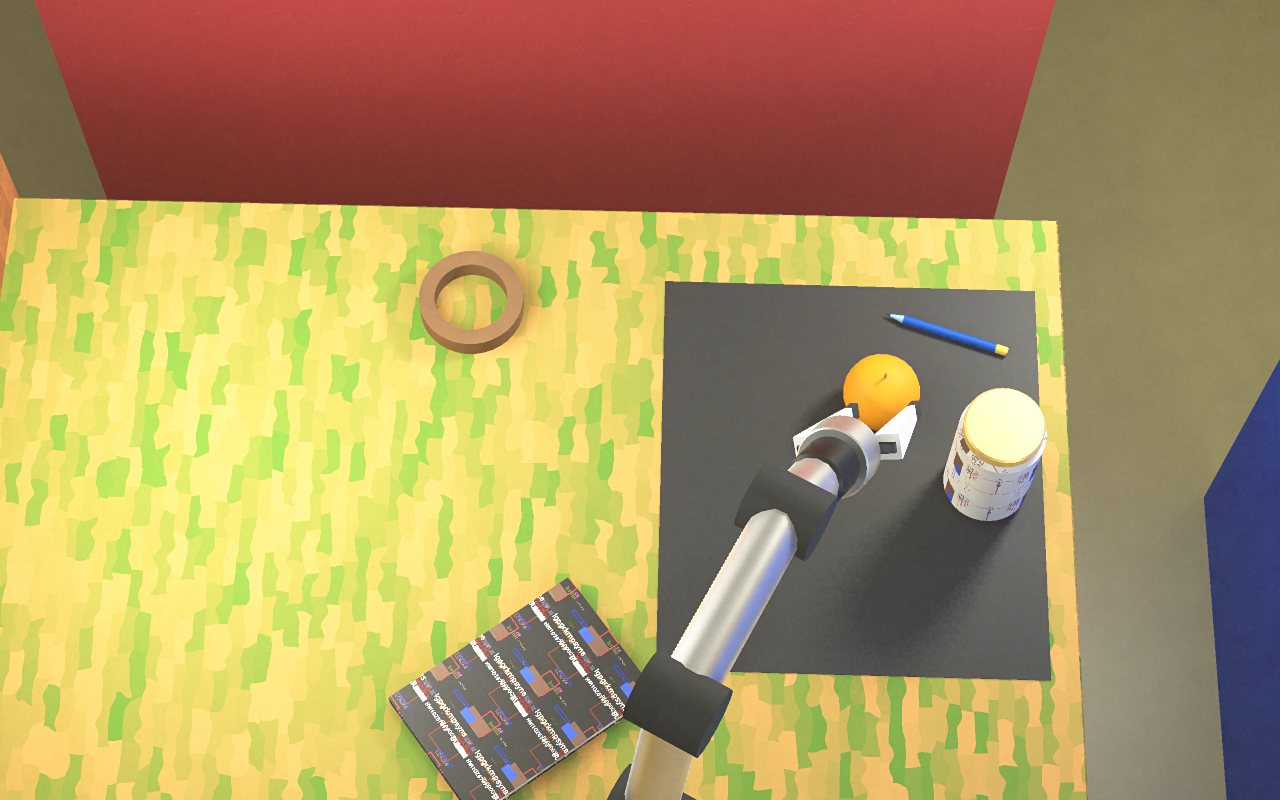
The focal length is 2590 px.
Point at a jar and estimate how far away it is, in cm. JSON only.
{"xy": [995, 454], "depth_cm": 248.8}
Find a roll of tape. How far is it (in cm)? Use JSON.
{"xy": [466, 268], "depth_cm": 271.6}
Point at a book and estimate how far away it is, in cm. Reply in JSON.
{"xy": [519, 696], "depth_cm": 252.4}
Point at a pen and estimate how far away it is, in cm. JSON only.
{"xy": [951, 334], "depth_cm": 269.7}
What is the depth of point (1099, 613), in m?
3.416
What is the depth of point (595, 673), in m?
2.534
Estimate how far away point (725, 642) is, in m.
2.155
